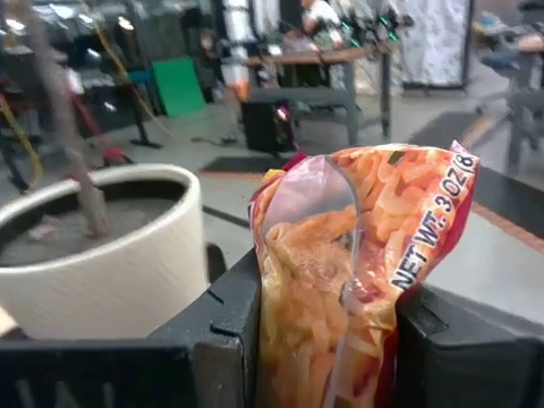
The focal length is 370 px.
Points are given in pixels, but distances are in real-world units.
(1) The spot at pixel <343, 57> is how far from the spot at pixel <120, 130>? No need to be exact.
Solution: 2.7m.
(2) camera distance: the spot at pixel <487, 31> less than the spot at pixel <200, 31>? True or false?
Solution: True.
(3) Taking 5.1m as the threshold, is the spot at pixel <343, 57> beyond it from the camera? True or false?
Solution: False.
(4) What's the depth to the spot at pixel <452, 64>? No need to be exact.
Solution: 4.2m.
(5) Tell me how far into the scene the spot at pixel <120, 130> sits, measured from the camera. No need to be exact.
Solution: 4.2m.
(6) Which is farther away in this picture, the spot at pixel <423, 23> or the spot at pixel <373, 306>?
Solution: The spot at pixel <423, 23>.
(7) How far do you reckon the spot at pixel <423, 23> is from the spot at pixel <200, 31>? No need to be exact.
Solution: 2.8m.
